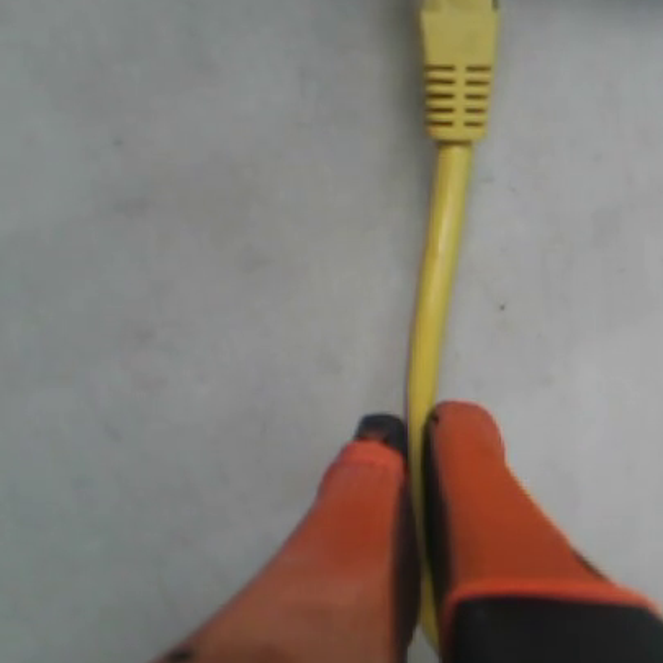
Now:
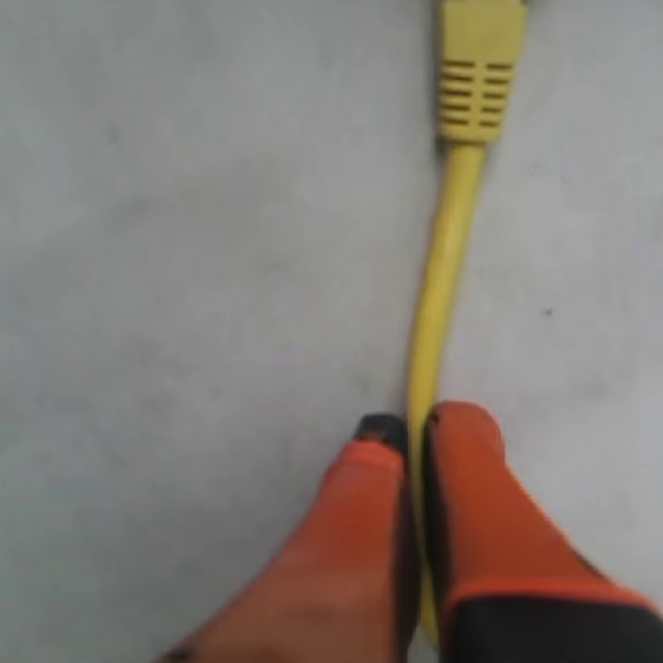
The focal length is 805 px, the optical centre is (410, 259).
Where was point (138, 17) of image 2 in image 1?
[141, 40]
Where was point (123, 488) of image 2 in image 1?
[116, 459]
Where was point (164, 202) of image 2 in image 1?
[160, 202]
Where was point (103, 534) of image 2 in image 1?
[97, 501]
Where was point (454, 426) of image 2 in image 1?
on the gripper
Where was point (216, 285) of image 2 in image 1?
[204, 277]
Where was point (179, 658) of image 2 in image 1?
on the gripper
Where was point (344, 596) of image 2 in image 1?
on the gripper
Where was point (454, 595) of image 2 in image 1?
on the gripper
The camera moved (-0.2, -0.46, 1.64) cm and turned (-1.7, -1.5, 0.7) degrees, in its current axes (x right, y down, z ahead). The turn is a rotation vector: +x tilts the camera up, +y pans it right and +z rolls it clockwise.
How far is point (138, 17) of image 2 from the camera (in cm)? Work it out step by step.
Match in image 1: (141, 40)
Lens distortion: small
Corrected for the turn = (141, 40) rotated by (1.7, 1.5, -0.7) degrees = (159, 19)
Disparity in x = 159 - 138 = 21 px
Pixels from centre = 159 - 410 = -251 px
Depth = (focal length · move right - pixels from centre · move ahead) / disparity = (805 · (-0.2) - (-251) · 1.64) / 21 = (-161 - (-411.64)) / 21 = 250.64 / 21 = 11.9 cm
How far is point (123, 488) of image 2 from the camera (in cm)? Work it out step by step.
Match in image 1: (116, 459)
Lens distortion: small
Corrected for the turn = (116, 459) rotated by (1.7, 1.5, -0.7) degrees = (144, 436)
Disparity in y = 436 - 488 = -52 px
Pixels from centre = 436 - 259 = 177 px
Depth = (focal length · move down - pixels from centre · move ahead) / disparity = (805 · (-0.46) - 177 · 1.64) / (-52) = (-370.3 - 290.28) / (-52) = -660.58 / (-52) = 12.7 cm
